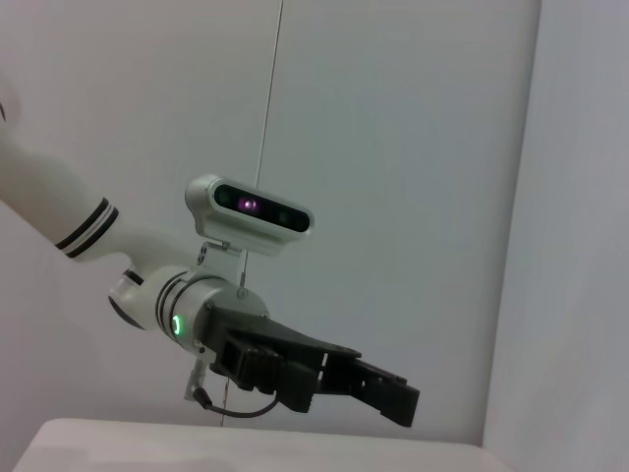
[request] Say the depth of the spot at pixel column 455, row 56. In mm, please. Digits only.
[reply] 819
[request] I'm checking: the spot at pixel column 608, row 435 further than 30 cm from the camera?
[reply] yes
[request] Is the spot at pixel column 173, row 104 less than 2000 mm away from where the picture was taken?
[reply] yes
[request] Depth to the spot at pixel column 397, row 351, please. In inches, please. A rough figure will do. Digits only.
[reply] 33
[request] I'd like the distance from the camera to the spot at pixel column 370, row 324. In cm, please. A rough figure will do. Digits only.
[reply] 82
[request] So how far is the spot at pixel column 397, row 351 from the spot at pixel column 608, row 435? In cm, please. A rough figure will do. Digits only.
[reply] 28
